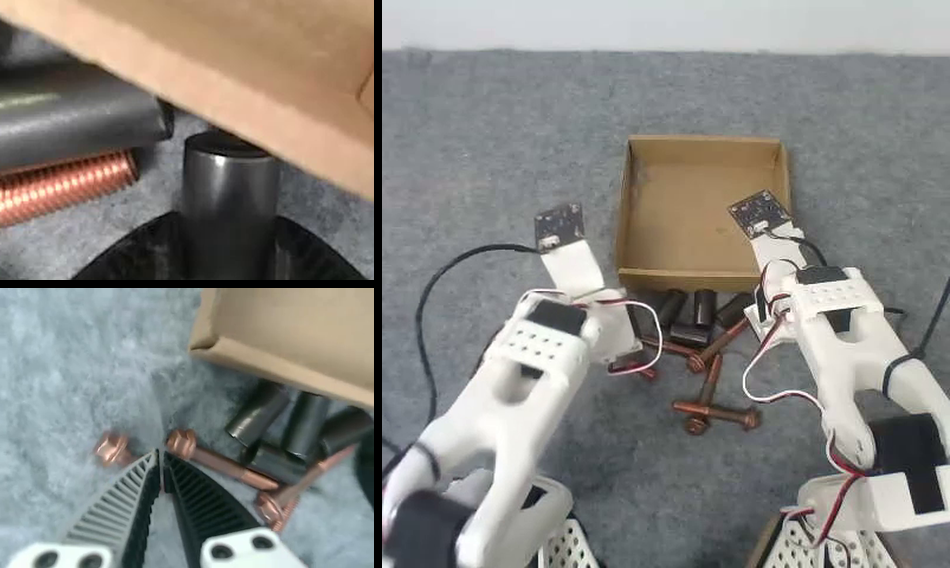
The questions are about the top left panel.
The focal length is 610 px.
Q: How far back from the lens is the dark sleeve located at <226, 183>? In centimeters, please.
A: 10.6 cm
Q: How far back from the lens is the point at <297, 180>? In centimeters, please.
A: 12.2 cm
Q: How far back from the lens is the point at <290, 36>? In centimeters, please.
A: 11.1 cm
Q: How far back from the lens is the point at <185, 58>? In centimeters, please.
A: 7.4 cm
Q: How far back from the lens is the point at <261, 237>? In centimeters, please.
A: 11.1 cm
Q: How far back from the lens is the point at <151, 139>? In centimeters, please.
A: 10.8 cm
